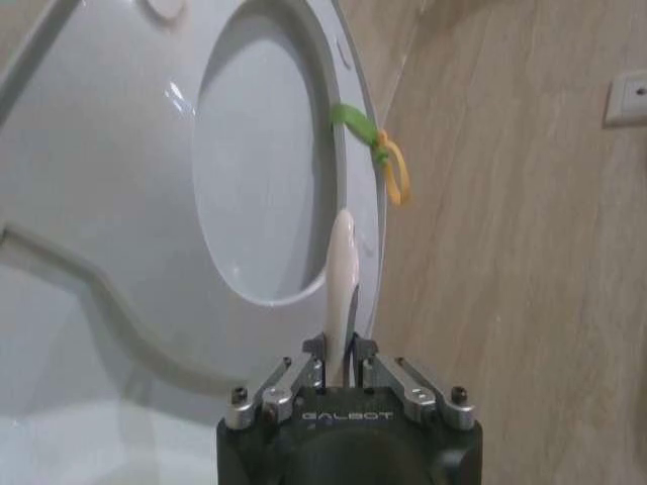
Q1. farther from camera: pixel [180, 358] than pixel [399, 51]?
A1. nope

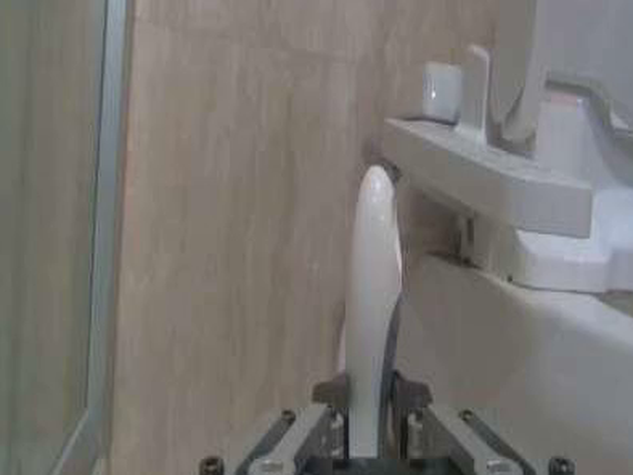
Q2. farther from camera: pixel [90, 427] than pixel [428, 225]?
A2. yep

